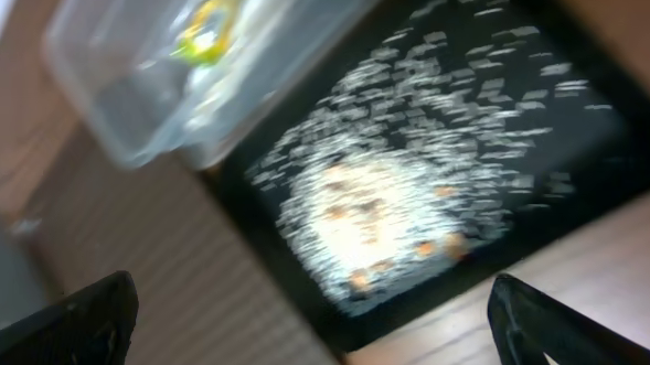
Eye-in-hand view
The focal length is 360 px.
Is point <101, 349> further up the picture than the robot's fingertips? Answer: No.
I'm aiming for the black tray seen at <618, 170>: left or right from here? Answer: Looks like right.
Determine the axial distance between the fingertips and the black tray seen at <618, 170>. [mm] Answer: 137 mm or so.
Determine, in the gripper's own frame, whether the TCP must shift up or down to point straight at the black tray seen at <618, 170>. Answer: It's down in the gripper's frame.
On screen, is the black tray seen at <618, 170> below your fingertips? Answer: No.
